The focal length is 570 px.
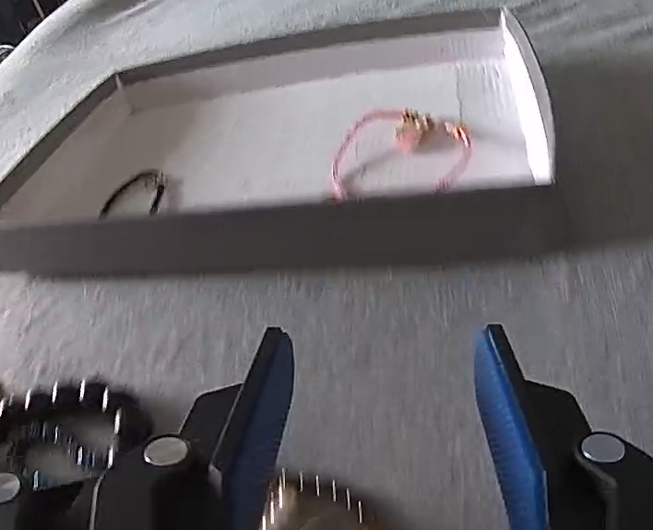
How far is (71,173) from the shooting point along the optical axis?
1.161ft

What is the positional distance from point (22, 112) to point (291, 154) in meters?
0.35

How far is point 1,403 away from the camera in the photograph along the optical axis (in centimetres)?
22.4

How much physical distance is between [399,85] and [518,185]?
0.581 ft

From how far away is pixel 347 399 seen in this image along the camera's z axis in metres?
0.19

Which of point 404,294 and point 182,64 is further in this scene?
point 182,64

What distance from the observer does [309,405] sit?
19.2 centimetres

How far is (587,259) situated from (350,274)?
95 millimetres

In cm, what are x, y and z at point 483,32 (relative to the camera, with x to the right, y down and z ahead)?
(9.9, -14.7, 32.9)

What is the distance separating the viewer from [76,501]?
0.252 ft

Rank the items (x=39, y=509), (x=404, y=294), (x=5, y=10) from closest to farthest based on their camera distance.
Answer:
(x=39, y=509), (x=404, y=294), (x=5, y=10)

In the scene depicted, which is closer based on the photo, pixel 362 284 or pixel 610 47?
pixel 362 284

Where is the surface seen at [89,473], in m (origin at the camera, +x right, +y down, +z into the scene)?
(-0.088, 0.078, 0.188)

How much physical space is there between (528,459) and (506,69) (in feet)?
0.98

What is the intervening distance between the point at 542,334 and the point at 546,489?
124 millimetres

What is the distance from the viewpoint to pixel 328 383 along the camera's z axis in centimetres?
19.7

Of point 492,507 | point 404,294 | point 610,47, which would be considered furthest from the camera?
point 610,47

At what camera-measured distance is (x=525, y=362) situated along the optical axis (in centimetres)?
18.1

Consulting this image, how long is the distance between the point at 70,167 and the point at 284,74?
16.1 centimetres

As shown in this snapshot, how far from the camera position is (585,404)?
0.16 m

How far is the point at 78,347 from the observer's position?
0.787 feet

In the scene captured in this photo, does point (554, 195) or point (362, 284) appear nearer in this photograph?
point (554, 195)

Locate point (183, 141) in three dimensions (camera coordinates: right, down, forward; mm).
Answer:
(-95, -79, 359)
